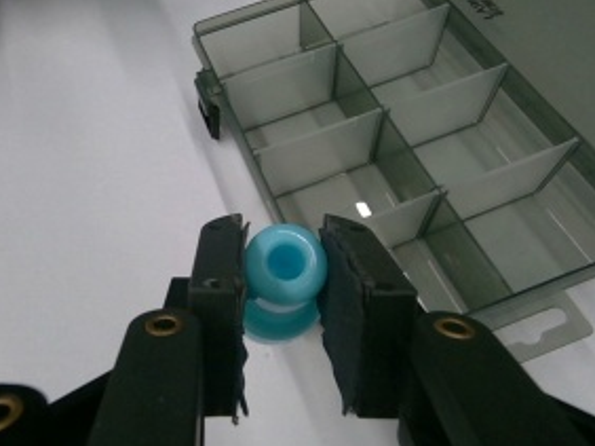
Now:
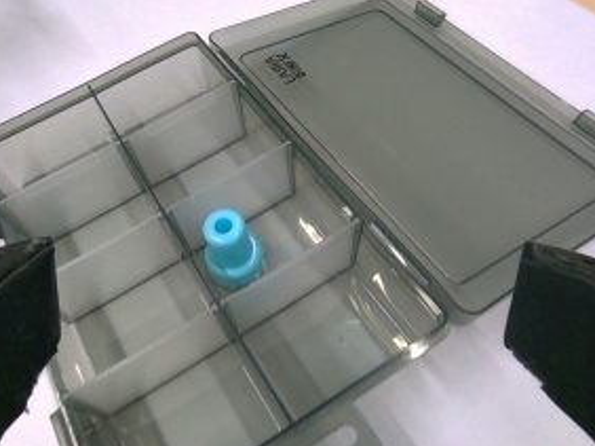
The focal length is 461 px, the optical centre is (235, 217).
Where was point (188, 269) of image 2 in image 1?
[377, 171]
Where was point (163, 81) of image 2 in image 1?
[364, 0]
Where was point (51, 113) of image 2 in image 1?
[265, 11]
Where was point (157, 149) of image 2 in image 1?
[359, 59]
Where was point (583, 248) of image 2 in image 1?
out of view
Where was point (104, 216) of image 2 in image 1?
[293, 116]
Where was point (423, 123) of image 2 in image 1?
out of view
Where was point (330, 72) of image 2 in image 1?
[523, 17]
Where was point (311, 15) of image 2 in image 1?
out of view
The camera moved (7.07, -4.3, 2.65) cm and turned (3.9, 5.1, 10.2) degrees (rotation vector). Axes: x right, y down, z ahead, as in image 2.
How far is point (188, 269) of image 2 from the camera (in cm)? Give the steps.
Same point in image 1: (377, 171)
Lens distortion: small
With the camera's turn undone = (377, 171) rotated by (-3.9, -5.1, -10.2) degrees = (325, 183)
Shift in x = 325 - 188 = 137 px
Pixels from centre = 325 - 235 = 90 px
Depth = (focal length * move right - pixels from centre * move ahead) / shift = (461 * 7.07 - 90 * 2.65) / 137 = (3259.27 - 238.5) / 137 = 3020.77 / 137 = 22.0 cm
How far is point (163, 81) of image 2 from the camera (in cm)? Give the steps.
Same point in image 1: (364, 0)
Lens distortion: small
With the camera's turn undone = (364, 0) rotated by (-3.9, -5.1, -10.2) degrees = (282, 26)
Shift in x = 282 - 163 = 119 px
Pixels from centre = 282 - 235 = 47 px
Depth = (focal length * move right - pixels from centre * move ahead) / shift = (461 * 7.07 - 47 * 2.65) / 119 = (3259.27 - 124.55) / 119 = 3134.72 / 119 = 26.3 cm
